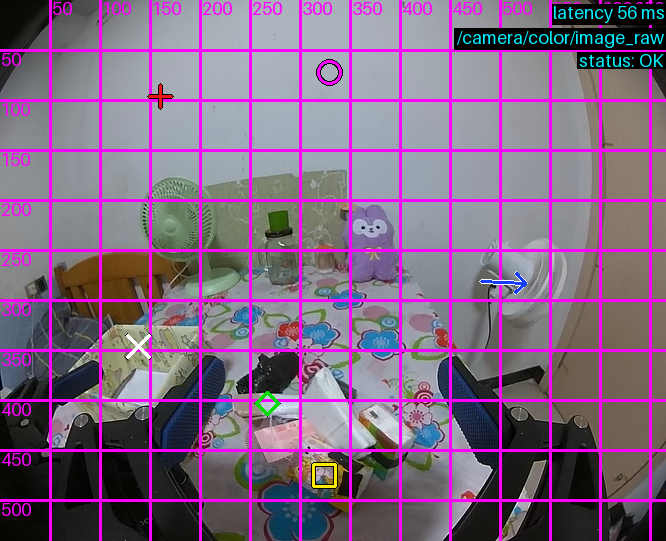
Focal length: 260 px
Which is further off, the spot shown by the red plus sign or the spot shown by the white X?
the spot shown by the red plus sign
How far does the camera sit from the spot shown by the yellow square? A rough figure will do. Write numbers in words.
one hundred eighty-five millimetres
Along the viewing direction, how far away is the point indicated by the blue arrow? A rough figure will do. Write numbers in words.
five hundred eighty-eight millimetres
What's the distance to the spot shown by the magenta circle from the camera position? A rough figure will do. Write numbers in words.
five hundred fifty-two millimetres
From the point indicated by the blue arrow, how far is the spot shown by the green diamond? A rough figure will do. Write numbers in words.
seven hundred twenty-six millimetres
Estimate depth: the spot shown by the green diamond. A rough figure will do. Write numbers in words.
two hundred sixty-four millimetres
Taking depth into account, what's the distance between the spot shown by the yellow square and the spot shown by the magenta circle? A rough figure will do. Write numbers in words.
eight hundred sixty-seven millimetres
